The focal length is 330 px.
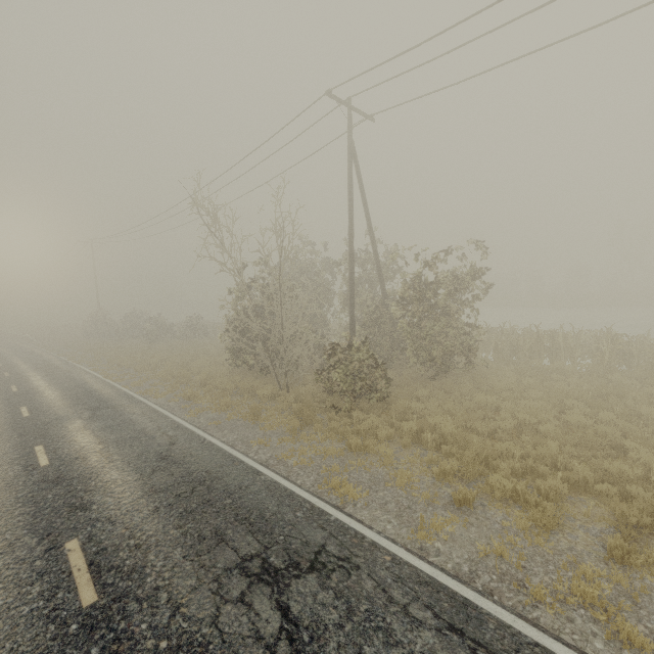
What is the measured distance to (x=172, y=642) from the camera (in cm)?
398

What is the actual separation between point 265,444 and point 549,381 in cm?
1151

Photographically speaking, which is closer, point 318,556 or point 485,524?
point 318,556

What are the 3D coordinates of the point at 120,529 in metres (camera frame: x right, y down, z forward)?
(-3.80, 3.73, 6.01)

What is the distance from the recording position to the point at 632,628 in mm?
4000

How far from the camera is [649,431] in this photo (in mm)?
8641

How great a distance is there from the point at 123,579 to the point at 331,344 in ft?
25.0

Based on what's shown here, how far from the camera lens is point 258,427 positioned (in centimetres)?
1078

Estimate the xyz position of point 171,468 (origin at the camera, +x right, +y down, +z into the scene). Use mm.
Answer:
(-3868, 3513, 8117)

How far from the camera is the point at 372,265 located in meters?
18.8

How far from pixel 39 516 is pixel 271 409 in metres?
6.86

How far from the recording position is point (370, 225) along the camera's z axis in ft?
49.3

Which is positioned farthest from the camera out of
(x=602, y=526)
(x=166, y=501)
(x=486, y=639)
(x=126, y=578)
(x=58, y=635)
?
(x=166, y=501)

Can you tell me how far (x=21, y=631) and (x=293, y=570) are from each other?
3.55 m

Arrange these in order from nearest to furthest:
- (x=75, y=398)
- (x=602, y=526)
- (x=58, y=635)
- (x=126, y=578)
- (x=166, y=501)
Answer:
(x=58, y=635)
(x=126, y=578)
(x=602, y=526)
(x=166, y=501)
(x=75, y=398)

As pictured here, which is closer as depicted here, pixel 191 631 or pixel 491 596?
pixel 191 631

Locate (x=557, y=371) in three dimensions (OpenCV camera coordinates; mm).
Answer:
(10108, 1950, 14344)

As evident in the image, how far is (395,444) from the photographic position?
29.8 ft

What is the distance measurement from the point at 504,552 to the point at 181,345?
28.2 m

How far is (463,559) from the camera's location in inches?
203

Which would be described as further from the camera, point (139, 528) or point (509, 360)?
point (509, 360)
